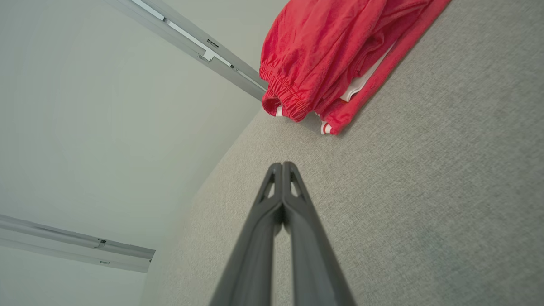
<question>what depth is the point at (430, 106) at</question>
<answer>Approximately 17.2 cm.</answer>
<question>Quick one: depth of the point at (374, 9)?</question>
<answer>Approximately 18.6 cm.</answer>
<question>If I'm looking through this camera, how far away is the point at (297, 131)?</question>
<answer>Approximately 29.4 cm.</answer>
